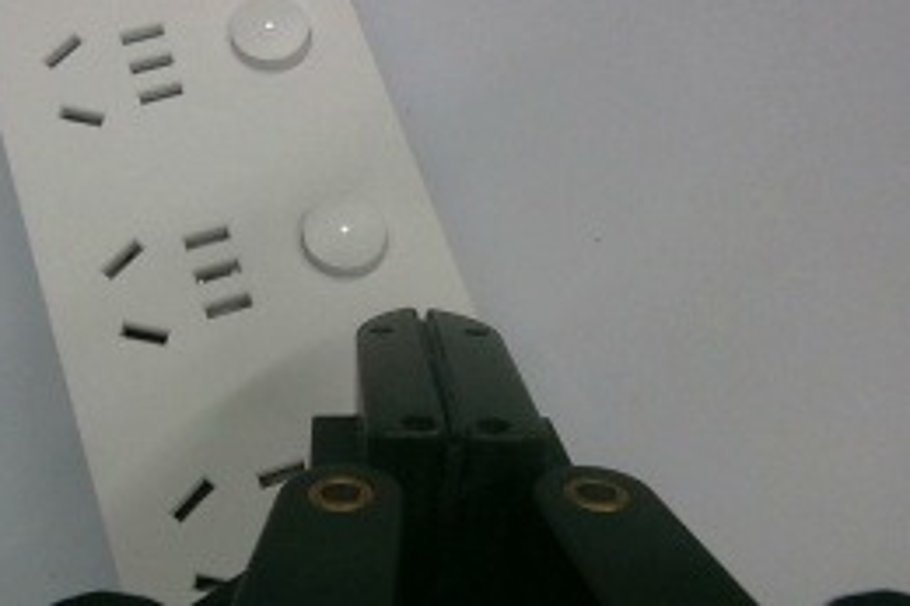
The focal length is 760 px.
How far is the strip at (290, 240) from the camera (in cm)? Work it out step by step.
Actual span ≈ 6.8 cm
Edge pixels: (45, 306), (431, 203)
Span in the image = √((431 − 45)² + (306 − 203)²) = 400 px
Depth = focal length × actual span ÷ span in the image = 760 × 6.8 ÷ 400 = 12.9 cm
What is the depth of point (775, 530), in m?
0.154
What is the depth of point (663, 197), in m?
0.172
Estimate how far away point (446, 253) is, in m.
0.132
